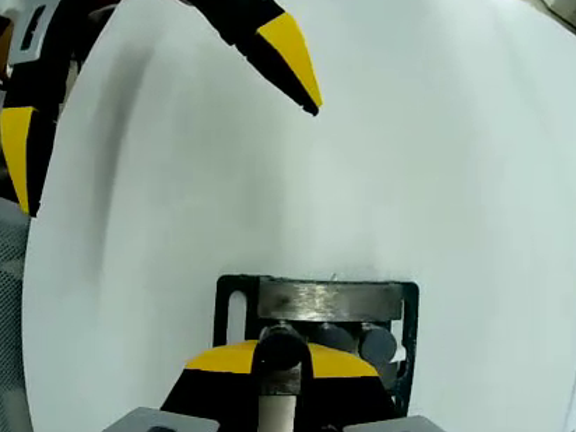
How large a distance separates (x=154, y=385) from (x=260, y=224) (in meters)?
0.141

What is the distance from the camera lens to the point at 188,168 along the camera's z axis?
210 millimetres

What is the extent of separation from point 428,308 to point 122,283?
0.733 feet

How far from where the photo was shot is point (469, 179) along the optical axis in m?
0.221

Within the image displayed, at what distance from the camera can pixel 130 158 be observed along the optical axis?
8.28 inches

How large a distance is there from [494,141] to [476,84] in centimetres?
7.0

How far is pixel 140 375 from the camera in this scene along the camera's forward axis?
17.2cm

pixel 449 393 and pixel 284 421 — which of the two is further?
pixel 449 393

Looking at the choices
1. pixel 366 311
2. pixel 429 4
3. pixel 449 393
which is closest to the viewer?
pixel 366 311

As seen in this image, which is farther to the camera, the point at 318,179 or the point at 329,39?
the point at 329,39

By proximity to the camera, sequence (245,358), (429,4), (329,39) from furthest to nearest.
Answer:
(429,4)
(329,39)
(245,358)

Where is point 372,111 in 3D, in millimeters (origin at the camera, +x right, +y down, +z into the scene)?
(72, -87, 230)

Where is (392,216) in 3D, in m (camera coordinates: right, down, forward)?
(0.077, 0.001, 0.210)

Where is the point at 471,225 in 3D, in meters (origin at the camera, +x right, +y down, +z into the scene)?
(0.151, 0.010, 0.211)

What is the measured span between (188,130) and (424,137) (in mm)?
195

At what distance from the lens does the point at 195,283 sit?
0.191 meters

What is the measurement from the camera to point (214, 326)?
7.07 inches

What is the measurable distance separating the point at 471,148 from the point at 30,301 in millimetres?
414

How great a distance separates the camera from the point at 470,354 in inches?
7.35

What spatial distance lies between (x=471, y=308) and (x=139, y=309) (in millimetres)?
250

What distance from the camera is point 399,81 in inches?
9.46

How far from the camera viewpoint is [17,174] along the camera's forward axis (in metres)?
0.087

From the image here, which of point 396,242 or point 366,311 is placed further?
point 396,242
